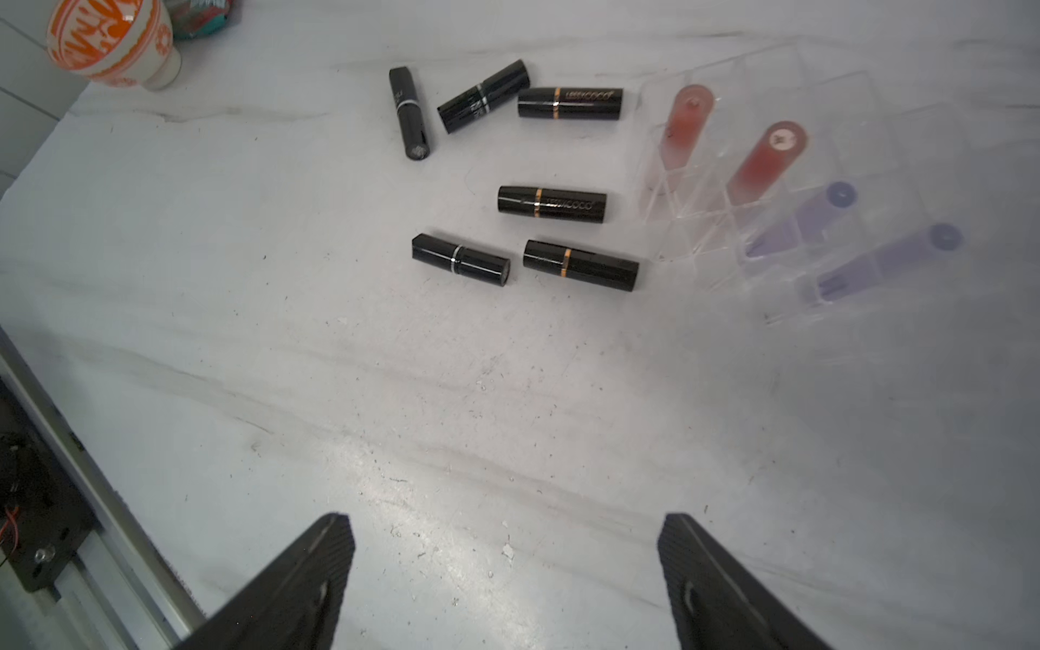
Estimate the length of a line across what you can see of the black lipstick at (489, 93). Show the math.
Actual span ≈ 7.6 cm
Edges: (442, 121), (527, 72)
Span in the image = √((527 - 442)² + (121 - 72)²) = 98 px
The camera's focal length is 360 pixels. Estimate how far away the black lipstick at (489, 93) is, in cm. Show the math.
Distance = focal length · actual span / span in the image = 360 · 7.6 / 98 = 27.9 cm
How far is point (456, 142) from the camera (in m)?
0.306
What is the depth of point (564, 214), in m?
0.264
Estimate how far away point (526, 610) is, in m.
0.236
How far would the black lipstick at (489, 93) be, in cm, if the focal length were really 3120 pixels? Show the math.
Distance = focal length · actual span / span in the image = 3120 · 7.6 / 98 = 242.0 cm
